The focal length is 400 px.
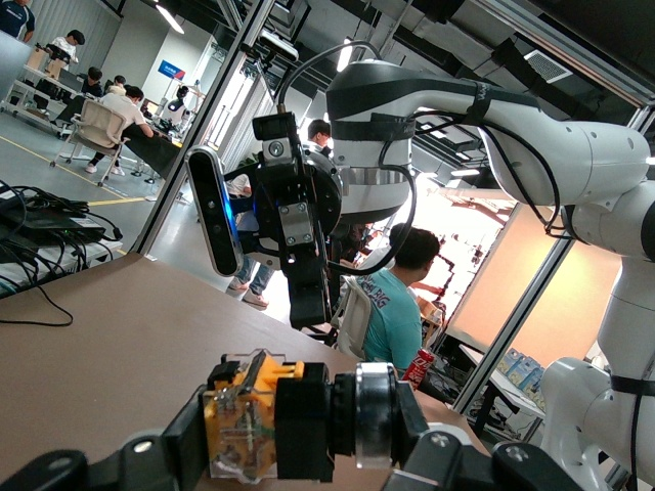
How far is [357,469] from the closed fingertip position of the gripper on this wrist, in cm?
72.2

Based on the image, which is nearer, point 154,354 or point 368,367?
point 368,367

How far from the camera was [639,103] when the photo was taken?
1.199 meters

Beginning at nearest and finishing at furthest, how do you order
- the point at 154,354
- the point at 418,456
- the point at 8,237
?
the point at 418,456
the point at 154,354
the point at 8,237

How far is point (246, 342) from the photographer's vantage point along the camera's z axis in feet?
3.461

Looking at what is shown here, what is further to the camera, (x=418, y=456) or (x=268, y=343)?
(x=268, y=343)

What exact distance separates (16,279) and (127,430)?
1.465 ft

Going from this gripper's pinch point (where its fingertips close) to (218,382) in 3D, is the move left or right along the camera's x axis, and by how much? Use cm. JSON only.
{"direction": "left", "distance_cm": 2.9}

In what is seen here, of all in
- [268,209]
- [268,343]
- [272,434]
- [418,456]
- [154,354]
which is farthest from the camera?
[268,343]

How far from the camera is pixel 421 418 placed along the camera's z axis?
0.127m

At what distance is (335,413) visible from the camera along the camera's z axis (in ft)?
0.428

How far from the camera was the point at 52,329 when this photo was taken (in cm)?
70.4

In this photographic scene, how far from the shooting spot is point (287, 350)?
3.746ft

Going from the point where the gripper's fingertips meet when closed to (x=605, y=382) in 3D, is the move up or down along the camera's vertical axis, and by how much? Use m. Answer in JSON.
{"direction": "down", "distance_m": 0.159}

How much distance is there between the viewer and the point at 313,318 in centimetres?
31.4

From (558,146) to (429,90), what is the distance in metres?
0.166

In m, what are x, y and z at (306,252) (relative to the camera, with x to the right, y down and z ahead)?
(-0.019, 0.002, 0.312)

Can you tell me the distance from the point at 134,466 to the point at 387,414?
74mm

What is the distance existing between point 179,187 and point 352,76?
94.5 cm

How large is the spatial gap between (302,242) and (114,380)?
54.3 centimetres

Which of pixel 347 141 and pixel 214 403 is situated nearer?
pixel 214 403

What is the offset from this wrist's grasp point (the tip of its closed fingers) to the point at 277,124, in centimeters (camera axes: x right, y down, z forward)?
(-2.8, -15.4, 12.6)

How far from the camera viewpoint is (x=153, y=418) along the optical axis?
626mm

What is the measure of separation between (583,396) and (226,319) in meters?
0.862

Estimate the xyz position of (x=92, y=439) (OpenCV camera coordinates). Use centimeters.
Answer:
(-32.4, 25.8, 53.5)

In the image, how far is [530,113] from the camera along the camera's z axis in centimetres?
43.7

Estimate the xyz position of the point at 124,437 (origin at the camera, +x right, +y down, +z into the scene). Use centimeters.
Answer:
(-29.6, 26.9, 56.4)
